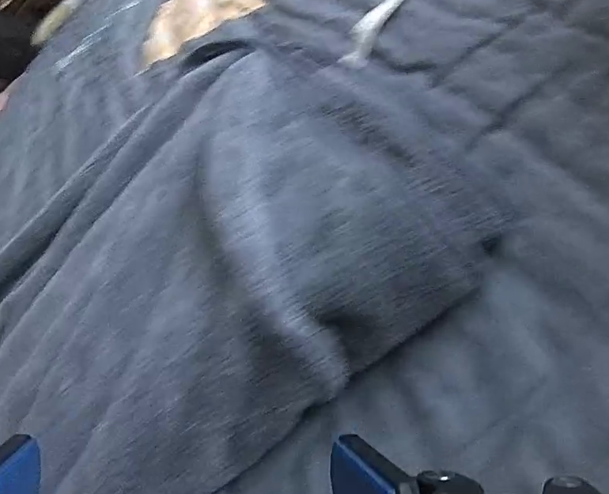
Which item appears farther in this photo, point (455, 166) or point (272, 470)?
point (455, 166)

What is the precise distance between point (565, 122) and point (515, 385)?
12.4 cm

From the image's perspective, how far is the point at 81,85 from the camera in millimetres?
728

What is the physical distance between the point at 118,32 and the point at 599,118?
0.74 meters

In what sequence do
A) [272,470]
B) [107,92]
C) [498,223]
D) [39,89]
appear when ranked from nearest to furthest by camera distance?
1. [272,470]
2. [498,223]
3. [107,92]
4. [39,89]

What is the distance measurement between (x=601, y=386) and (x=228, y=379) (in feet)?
0.42

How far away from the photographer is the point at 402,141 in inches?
11.47

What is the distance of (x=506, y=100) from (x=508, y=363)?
0.455 feet

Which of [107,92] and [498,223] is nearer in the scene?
[498,223]

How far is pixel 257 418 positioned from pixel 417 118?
0.18 metres

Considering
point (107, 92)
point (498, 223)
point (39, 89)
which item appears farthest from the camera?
point (39, 89)

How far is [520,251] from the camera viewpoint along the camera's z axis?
0.711 ft

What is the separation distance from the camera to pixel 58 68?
0.86 metres

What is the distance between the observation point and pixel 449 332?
0.21m

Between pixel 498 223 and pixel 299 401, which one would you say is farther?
pixel 498 223

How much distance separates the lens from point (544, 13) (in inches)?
11.30

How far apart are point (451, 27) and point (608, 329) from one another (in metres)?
0.22

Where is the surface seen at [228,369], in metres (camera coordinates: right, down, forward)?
(-0.026, 0.043, 0.204)

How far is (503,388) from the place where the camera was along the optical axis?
18.3 cm

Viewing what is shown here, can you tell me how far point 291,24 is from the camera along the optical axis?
0.47 meters

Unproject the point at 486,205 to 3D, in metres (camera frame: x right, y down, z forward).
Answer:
(0.077, -0.018, 0.239)

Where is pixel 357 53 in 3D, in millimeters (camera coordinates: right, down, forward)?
(38, -126, 371)

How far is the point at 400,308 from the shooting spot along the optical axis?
0.21 m
